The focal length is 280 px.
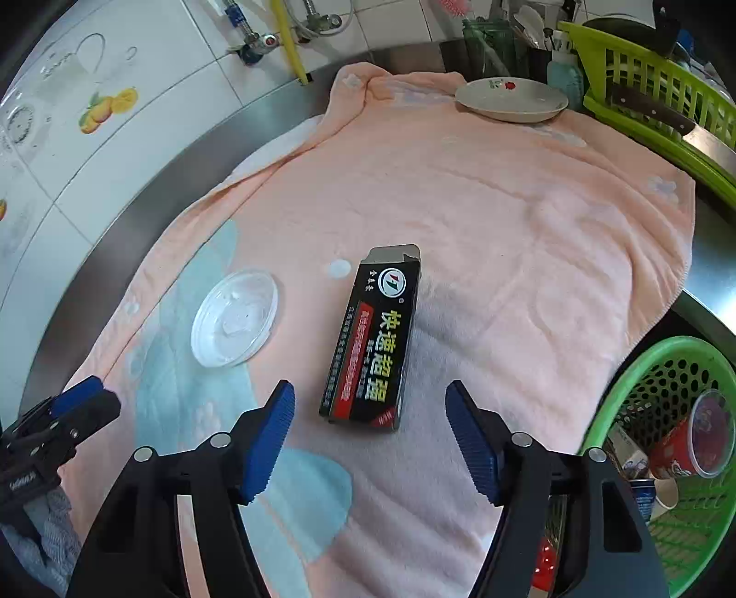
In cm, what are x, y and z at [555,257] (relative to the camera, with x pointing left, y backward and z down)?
(-13.8, -17.1, -4.1)

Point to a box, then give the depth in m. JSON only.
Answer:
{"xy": [374, 336], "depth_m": 0.164}

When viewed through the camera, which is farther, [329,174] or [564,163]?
[329,174]

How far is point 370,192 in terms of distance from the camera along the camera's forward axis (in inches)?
10.73

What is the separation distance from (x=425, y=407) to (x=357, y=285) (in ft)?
0.293

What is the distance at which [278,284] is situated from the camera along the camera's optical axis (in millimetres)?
241

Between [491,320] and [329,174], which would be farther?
[329,174]

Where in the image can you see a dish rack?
[643, 78]

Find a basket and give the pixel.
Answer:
(662, 414)

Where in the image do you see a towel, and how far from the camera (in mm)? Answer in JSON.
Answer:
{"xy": [505, 230], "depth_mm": 197}

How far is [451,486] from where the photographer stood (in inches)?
4.89

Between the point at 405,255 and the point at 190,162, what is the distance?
1.189 feet

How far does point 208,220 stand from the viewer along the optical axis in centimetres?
33.8

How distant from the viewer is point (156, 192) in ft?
0.976

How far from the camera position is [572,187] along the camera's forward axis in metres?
0.196

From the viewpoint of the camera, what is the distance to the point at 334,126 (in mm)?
388

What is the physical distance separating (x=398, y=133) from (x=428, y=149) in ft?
0.249

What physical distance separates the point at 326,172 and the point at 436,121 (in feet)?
0.578

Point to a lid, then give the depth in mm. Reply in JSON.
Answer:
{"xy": [235, 318], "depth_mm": 234}

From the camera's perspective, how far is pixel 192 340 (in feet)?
0.711

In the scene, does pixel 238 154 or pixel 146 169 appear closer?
pixel 146 169

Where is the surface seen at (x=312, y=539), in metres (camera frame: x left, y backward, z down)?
(0.033, -0.125, 0.134)

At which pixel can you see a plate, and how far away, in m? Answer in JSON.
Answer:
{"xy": [510, 99], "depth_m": 0.307}
